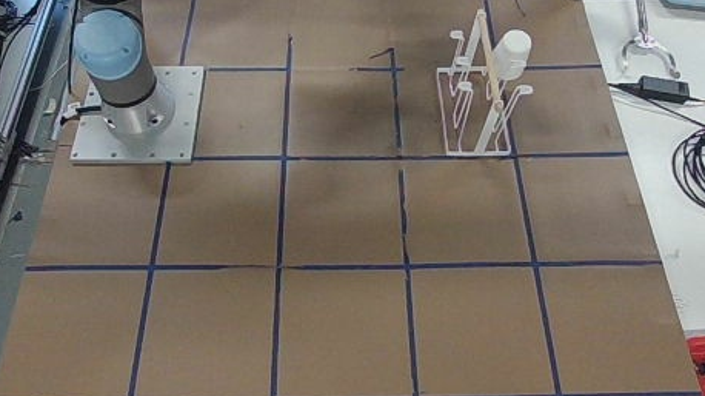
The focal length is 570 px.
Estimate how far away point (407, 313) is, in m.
1.018
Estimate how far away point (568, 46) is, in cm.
132.4
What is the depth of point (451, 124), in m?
1.206
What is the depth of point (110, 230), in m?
1.098
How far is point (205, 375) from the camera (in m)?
0.970
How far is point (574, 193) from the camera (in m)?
1.132
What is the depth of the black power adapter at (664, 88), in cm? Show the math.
Actual span ~ 11.3 cm
Edges: (640, 84), (688, 93)
Span in the image = sqrt((688 - 640)**2 + (93 - 84)**2) = 49 px
Distance from the camera = focal length * actual span / span in the image = 570 * 11.3 / 49 = 131.4 cm
